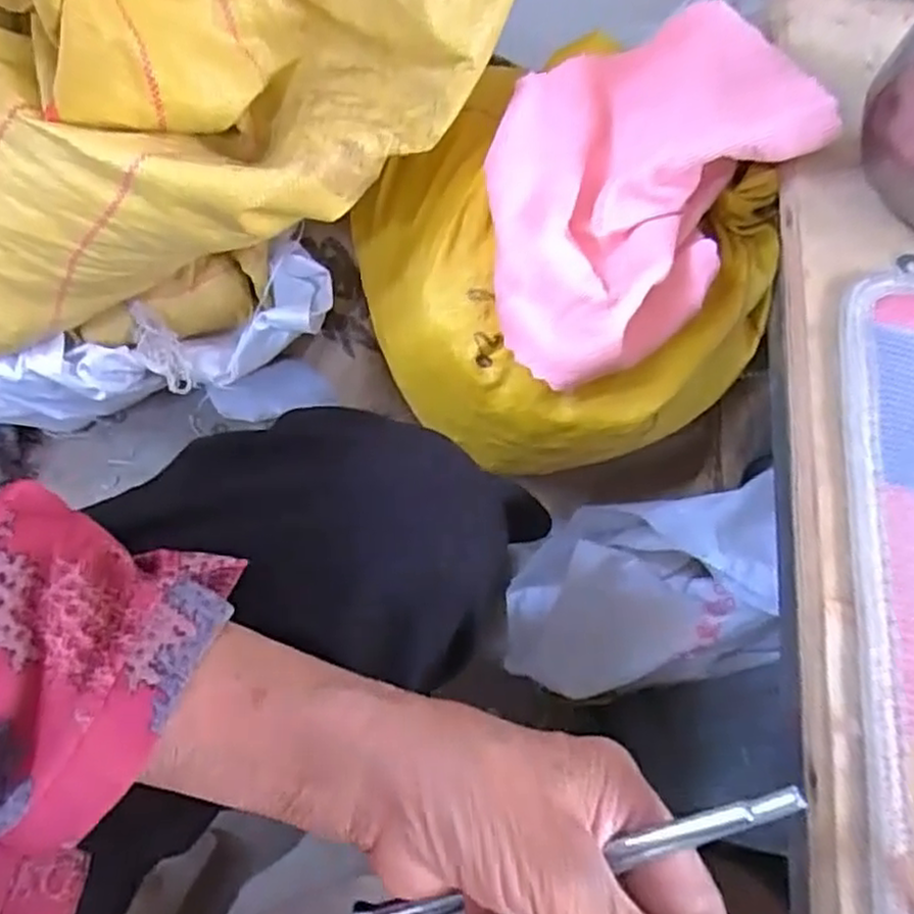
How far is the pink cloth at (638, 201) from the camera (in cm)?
46.0
